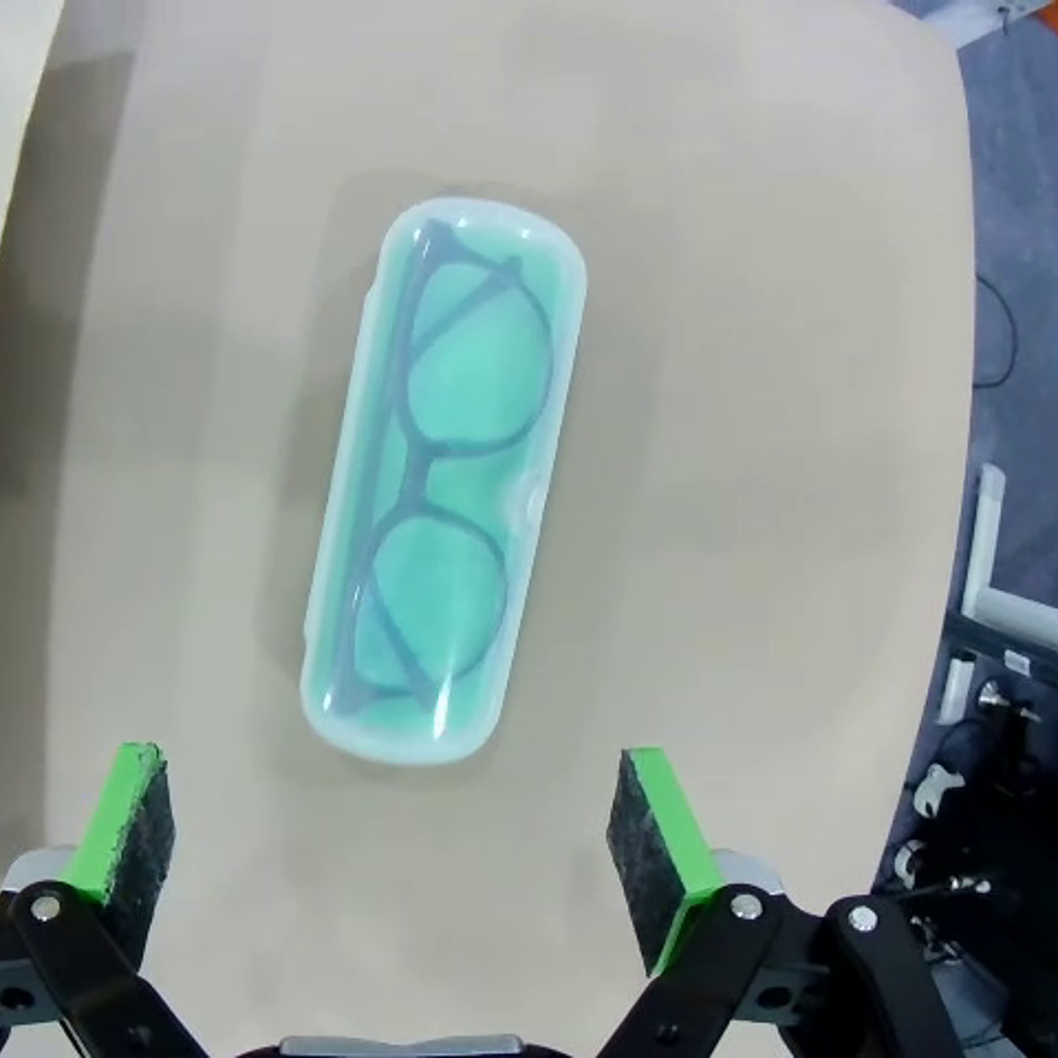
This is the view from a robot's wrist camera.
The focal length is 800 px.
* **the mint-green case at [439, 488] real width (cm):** 6.2
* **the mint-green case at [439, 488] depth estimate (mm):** 223
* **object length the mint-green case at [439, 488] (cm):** 16.8
